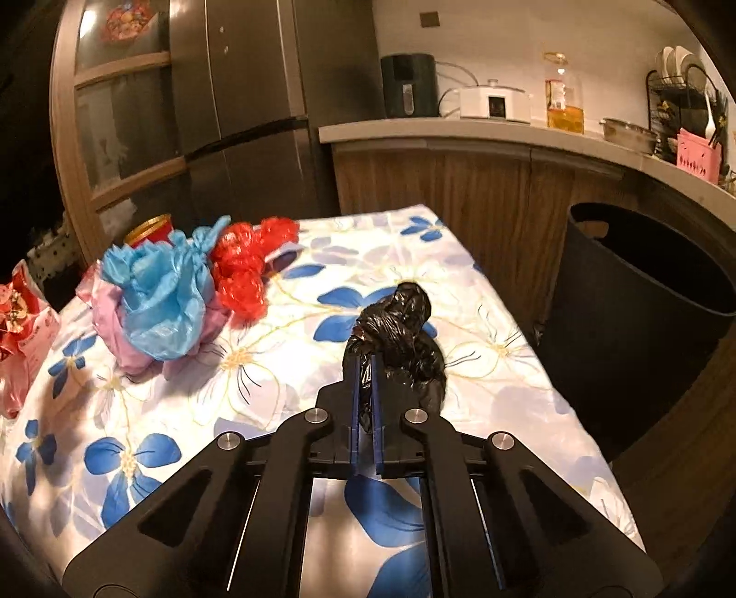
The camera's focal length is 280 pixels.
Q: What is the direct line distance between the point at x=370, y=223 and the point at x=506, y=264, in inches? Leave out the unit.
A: 21.4
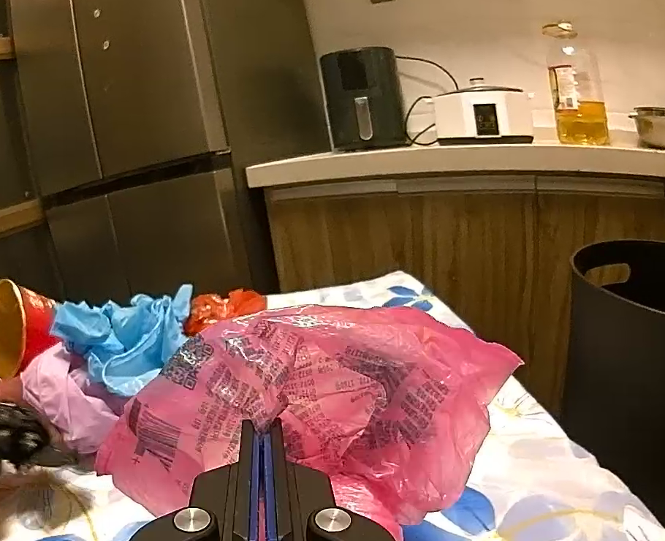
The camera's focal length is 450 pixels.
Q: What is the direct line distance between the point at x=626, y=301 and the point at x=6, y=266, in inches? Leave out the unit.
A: 61.1
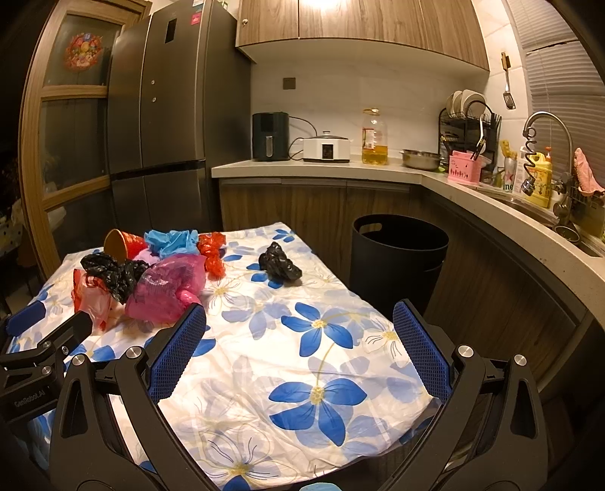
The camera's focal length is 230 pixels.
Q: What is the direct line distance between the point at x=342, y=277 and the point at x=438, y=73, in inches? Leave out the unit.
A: 61.4
